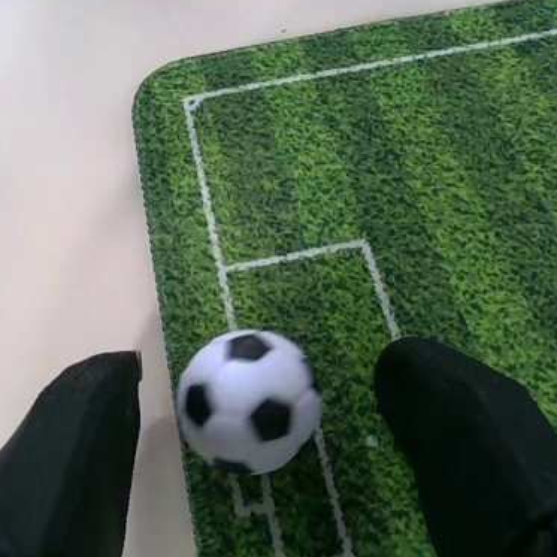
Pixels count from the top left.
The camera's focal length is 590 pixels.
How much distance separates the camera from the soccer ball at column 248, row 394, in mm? 86
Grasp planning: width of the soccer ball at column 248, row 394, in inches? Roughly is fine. 1
